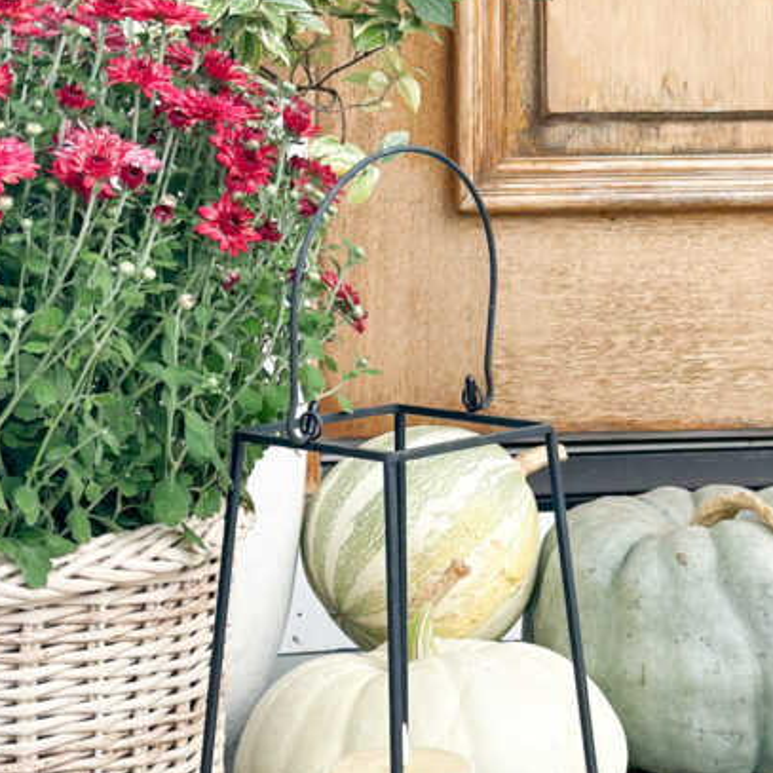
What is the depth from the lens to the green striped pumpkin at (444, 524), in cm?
163.8
